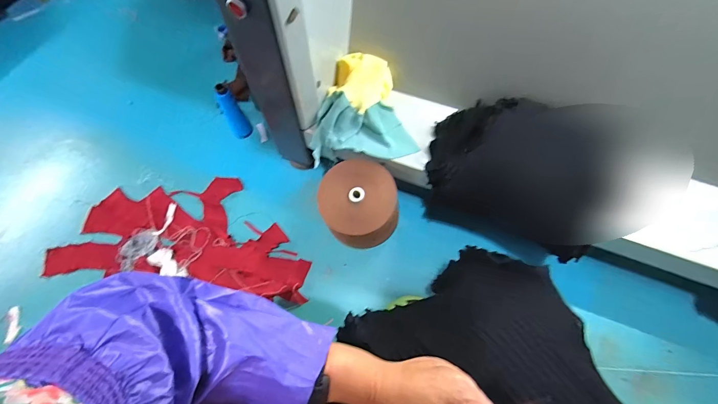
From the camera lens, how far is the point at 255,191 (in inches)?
34.51

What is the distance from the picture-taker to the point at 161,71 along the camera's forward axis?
3.745 ft

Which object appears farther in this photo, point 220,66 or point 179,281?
point 220,66

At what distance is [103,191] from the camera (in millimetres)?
939

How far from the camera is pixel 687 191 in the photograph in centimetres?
77.5

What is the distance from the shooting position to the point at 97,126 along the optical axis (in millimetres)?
968

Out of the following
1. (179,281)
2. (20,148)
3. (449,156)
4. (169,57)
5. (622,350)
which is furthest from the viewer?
(169,57)

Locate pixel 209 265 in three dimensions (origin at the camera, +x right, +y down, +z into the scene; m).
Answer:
(-0.342, 0.146, 0.735)

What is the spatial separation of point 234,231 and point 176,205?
0.188 meters

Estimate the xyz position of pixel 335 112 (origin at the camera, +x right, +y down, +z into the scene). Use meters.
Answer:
(-0.050, -0.192, 0.686)

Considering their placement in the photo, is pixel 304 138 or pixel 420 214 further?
pixel 420 214

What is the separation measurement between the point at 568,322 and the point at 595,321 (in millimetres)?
551

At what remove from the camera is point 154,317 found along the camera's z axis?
23.0 centimetres

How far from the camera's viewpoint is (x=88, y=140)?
3.137ft

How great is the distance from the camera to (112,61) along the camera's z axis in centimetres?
111.6

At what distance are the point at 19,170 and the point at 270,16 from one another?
946 mm

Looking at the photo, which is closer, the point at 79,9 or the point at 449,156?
the point at 449,156

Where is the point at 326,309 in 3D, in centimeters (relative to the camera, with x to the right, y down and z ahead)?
(-7.8, 25.2, 75.4)

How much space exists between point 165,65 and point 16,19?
572 millimetres

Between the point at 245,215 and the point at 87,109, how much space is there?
0.645 meters

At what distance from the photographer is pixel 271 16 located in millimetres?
487

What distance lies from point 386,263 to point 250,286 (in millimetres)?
319

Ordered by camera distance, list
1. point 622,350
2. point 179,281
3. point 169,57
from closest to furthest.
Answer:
1. point 179,281
2. point 622,350
3. point 169,57
